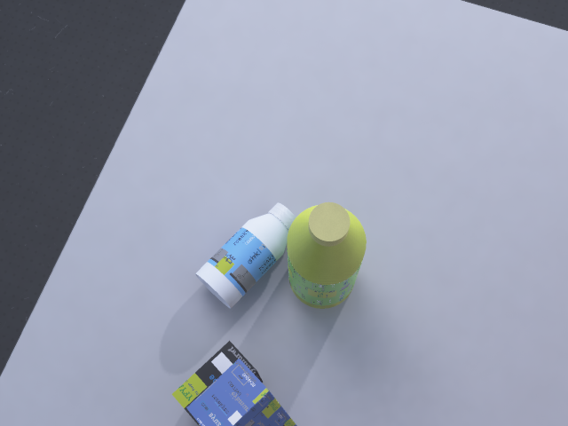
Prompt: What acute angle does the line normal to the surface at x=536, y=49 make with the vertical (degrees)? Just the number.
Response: 0

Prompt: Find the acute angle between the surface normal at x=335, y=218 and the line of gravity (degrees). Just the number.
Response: 0

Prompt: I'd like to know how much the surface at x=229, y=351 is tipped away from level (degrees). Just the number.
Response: 0

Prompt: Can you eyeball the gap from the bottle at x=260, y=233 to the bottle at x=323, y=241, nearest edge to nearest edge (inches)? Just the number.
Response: 0.3

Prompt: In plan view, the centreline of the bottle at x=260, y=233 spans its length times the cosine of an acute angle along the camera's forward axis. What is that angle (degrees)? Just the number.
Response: 46

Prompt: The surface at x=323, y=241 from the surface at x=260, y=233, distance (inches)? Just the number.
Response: 5.2

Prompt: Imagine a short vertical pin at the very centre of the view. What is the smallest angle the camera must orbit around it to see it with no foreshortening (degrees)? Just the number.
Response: 71

